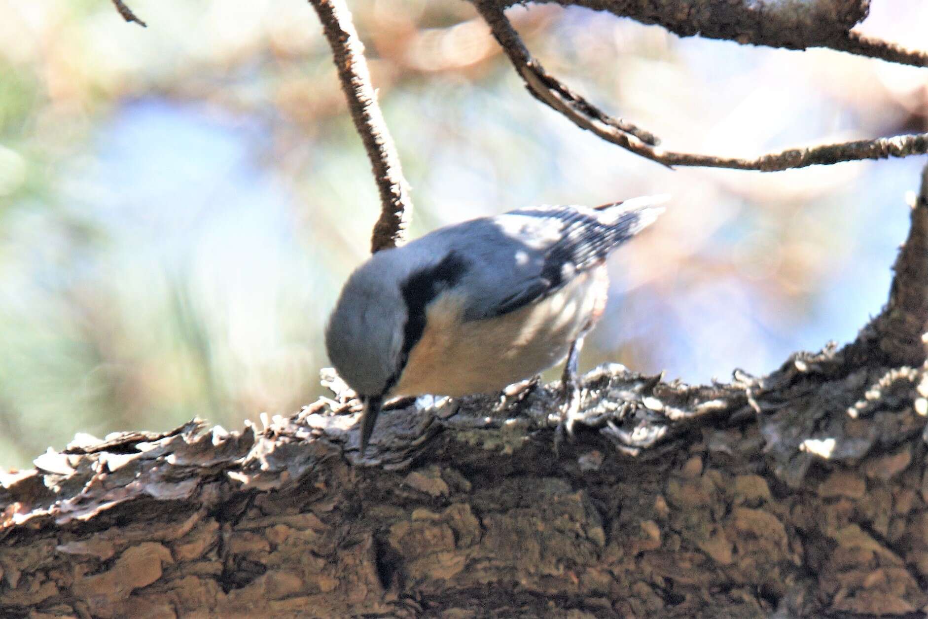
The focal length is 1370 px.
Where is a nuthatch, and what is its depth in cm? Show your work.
Location: (479, 303)
Edges: (334, 364), (662, 211)
Size in the image = sqrt((662 - 334)^2 + (364 - 211)^2) = 362 px
Actual size ≈ 11.0 cm
Depth = focal length * actual size / size in the image = 1370 * 11.0 / 362 = 41.6 cm
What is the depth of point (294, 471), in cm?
35.9
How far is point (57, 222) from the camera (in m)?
0.441
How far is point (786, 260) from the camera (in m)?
0.541
